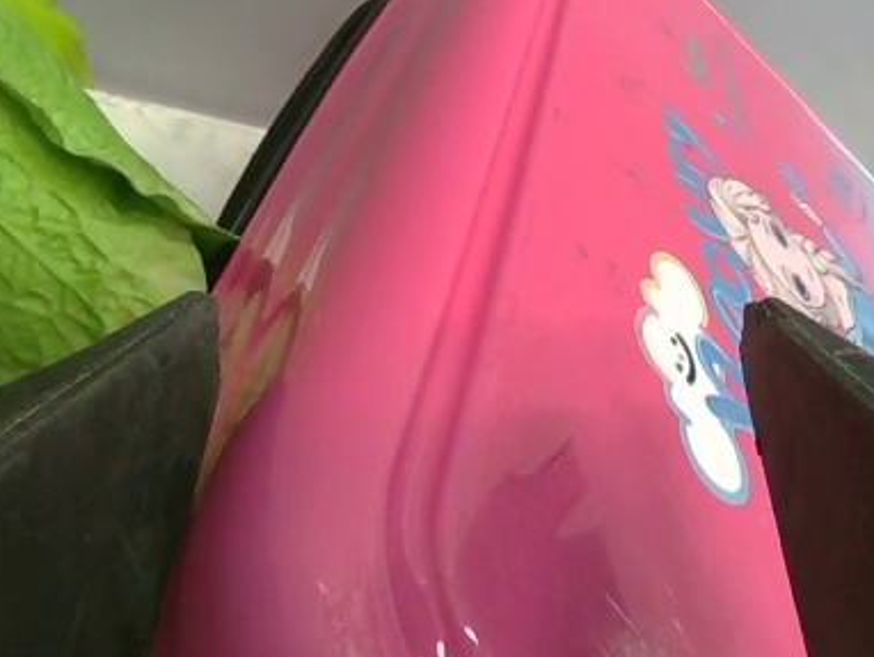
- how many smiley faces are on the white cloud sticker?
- There is one smiley face on the cloud.
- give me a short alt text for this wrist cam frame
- Glossy pink case between gripper jaws
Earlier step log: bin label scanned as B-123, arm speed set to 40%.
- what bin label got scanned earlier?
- B-123
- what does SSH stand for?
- Secure Shell
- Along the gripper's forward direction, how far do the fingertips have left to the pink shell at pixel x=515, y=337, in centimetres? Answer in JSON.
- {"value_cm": 0.7}
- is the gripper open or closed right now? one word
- Open
